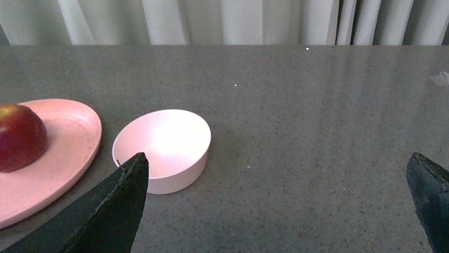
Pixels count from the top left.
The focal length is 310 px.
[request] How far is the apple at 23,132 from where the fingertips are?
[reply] About 41.1 cm.
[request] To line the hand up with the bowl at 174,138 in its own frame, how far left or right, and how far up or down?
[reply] Left: 11.9 cm; down: 20.9 cm.
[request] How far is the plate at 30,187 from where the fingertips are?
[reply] About 40.1 cm.
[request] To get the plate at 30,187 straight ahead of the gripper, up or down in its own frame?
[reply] Down.
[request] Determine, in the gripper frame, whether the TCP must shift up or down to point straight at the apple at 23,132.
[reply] Down.
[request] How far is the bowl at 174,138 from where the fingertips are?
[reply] About 36.4 cm.
